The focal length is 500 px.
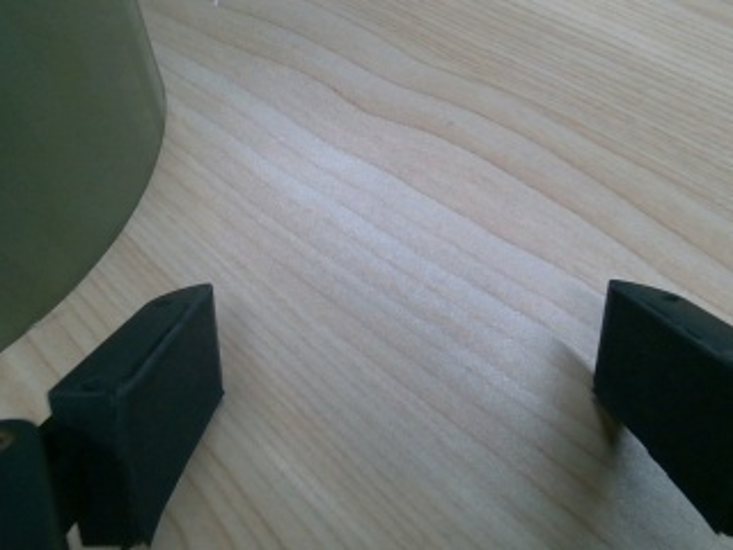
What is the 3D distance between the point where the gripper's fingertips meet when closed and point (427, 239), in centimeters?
1.8

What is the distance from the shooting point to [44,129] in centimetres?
9.2

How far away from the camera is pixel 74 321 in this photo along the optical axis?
11.0 centimetres

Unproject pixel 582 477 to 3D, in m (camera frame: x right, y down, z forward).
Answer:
(0.041, 0.038, 0.094)

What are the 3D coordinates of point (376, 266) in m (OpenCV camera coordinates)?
(0.002, -0.002, 0.116)

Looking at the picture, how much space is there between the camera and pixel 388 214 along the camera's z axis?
12.4cm

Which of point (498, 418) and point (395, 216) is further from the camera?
point (395, 216)

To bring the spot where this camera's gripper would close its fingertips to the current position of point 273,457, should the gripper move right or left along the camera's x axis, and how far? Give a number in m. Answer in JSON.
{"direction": "left", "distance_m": 0.027}

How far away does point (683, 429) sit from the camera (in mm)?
69

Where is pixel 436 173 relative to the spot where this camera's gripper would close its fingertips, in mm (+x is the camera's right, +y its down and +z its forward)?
(9, -33, 18)

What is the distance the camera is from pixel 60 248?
10.5 cm

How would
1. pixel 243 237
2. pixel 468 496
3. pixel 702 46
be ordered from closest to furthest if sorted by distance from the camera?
pixel 468 496, pixel 243 237, pixel 702 46

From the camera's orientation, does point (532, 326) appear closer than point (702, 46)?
Yes

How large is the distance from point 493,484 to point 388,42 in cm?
13.0

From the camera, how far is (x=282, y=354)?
0.106m

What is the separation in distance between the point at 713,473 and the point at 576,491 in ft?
0.108

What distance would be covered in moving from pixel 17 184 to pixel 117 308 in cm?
3.3

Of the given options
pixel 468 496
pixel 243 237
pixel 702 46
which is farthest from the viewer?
pixel 702 46

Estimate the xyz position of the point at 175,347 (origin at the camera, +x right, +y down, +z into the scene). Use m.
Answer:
(-0.027, 0.010, 0.072)

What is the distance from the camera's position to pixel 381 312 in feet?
0.363

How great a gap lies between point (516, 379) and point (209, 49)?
0.435 ft

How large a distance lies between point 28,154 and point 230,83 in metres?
0.070

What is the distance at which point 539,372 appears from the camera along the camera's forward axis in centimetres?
10.4

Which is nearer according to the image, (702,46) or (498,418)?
(498,418)

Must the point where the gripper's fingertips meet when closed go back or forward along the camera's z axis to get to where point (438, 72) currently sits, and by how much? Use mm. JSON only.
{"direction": "forward", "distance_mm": 37}

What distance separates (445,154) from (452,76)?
0.102 feet

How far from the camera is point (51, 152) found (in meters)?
0.095
